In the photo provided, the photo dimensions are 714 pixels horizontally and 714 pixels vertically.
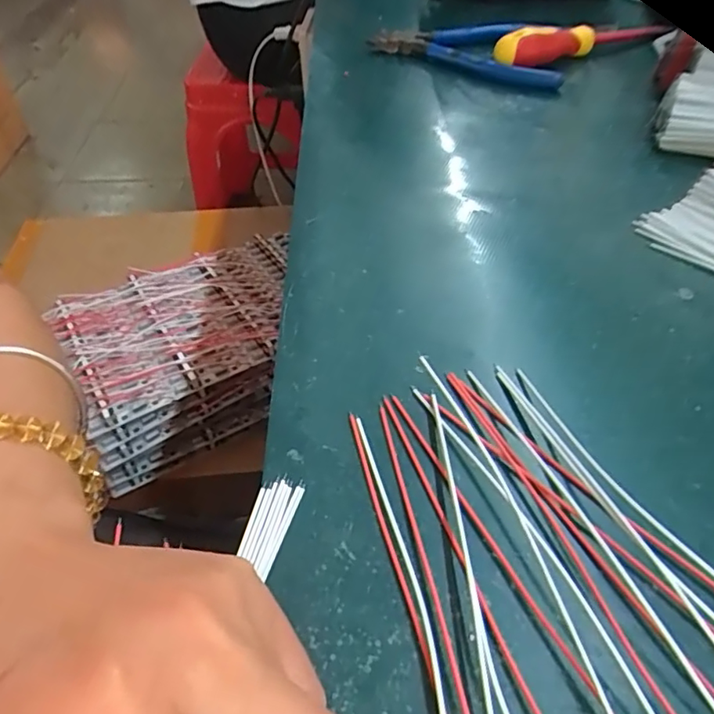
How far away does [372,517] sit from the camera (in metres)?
0.168

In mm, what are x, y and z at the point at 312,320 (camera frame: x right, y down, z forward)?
(-18, -15, 226)

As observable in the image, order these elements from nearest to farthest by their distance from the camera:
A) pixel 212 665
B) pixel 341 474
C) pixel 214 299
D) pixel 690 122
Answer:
pixel 212 665 → pixel 341 474 → pixel 690 122 → pixel 214 299

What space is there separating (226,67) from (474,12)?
0.999 metres

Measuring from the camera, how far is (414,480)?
0.176 m

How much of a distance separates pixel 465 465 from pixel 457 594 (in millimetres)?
41

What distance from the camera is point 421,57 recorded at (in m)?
0.383

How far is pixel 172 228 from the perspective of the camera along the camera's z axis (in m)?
0.822

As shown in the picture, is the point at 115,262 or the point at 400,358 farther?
the point at 115,262

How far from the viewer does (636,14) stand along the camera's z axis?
1.288 feet

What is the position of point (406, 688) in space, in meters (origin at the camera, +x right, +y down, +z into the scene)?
(0.013, 0.085, 0.138)

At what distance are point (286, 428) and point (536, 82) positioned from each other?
282 millimetres

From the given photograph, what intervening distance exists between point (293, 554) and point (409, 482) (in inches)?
1.69

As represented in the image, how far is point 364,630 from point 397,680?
1.4 centimetres

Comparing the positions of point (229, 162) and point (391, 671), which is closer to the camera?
point (391, 671)

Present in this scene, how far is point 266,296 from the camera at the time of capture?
566mm

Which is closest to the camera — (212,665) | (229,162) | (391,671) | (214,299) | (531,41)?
(212,665)

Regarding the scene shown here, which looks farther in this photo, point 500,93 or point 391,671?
point 500,93

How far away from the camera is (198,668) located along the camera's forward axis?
0.096 metres

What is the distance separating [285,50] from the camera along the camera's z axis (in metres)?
0.748

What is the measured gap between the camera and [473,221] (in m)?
0.266

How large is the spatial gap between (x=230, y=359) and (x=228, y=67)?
1012 millimetres

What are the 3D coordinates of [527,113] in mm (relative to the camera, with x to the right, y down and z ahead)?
(103, -147, 328)
